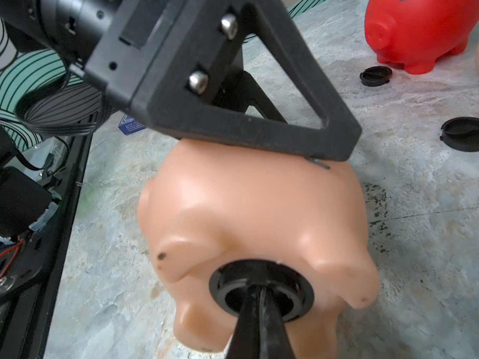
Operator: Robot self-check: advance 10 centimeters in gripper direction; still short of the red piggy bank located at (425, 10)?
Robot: yes
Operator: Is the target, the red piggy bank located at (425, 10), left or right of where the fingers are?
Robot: right
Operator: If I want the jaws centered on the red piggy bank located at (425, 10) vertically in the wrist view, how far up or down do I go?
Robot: up 12.0 centimeters
